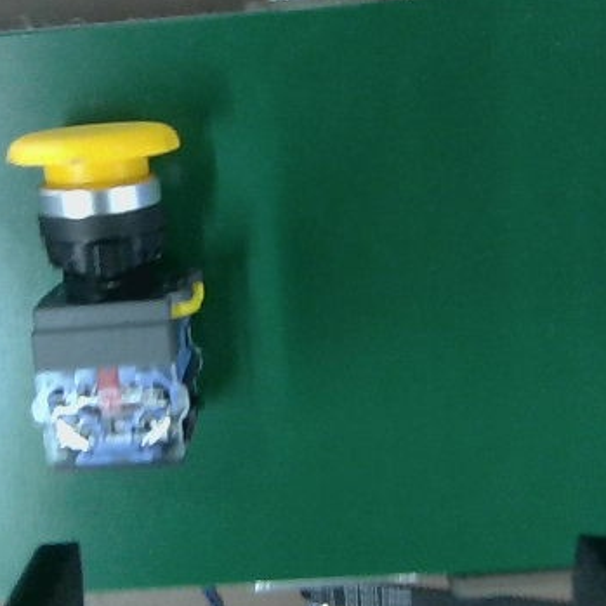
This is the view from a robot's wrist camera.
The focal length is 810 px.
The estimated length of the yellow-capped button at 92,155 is 0.038 meters.
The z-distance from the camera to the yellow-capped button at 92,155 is 0.186 meters.
